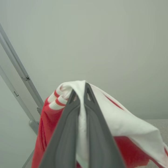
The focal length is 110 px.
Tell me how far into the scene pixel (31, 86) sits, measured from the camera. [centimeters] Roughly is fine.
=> 56 cm
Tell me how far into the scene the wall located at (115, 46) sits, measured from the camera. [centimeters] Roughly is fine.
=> 43 cm
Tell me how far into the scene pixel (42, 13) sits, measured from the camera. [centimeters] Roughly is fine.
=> 40 cm
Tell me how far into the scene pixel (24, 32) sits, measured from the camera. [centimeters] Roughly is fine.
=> 44 cm
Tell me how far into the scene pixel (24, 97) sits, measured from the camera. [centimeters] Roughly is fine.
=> 61 cm
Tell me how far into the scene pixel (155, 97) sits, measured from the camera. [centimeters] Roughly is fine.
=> 49 cm
